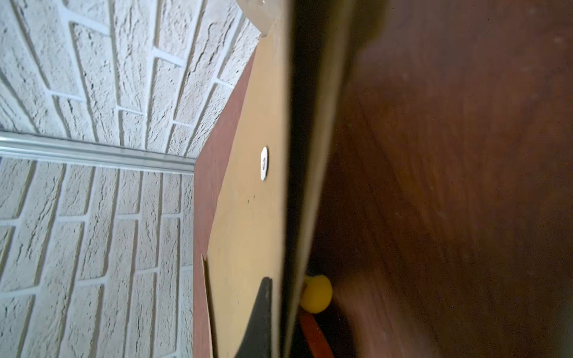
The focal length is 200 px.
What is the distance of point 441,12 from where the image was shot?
88mm

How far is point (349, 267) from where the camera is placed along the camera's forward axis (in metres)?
0.110

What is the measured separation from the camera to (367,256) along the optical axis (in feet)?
0.337

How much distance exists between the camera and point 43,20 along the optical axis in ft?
0.760

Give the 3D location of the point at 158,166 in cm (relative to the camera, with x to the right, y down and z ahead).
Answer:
(-29.7, -2.1, 50.7)

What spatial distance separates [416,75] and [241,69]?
277mm

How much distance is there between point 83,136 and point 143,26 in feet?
0.981

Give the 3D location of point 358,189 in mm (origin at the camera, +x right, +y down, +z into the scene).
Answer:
(45, 7, 111)

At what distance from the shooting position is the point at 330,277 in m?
0.121

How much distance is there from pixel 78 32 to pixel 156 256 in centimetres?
38.9

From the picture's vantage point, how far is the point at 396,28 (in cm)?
10.4

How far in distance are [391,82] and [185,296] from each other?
1.725ft

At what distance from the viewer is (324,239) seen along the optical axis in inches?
5.00

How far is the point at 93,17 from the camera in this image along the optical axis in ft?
0.773

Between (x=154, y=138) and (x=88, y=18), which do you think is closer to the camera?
(x=88, y=18)

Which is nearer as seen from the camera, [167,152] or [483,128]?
[483,128]

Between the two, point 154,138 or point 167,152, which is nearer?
point 154,138
